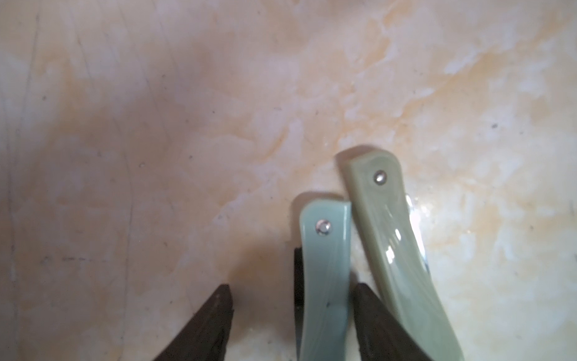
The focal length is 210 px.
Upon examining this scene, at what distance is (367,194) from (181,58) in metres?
0.095

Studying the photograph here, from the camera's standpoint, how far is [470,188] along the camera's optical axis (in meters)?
0.092

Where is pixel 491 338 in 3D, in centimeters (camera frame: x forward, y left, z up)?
(9.7, -9.5, -6.9)

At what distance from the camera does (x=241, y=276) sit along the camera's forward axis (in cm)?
9.6

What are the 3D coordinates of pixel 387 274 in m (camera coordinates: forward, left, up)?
(0.085, -0.041, -0.036)

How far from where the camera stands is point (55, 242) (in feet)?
0.316

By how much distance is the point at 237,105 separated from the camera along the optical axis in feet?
0.298

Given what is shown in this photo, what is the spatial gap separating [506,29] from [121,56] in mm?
166

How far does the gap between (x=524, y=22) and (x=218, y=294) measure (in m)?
0.168

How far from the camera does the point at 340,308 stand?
8.4 cm

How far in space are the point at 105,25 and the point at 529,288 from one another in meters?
0.218

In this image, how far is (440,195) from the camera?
3.65 inches

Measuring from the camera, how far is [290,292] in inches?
3.80

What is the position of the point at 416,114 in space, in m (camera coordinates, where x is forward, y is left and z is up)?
(0.090, -0.056, 0.027)

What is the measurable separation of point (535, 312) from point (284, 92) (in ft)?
0.488

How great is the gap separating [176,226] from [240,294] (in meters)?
0.041

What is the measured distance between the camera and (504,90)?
8.9 centimetres

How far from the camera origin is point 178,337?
66 millimetres
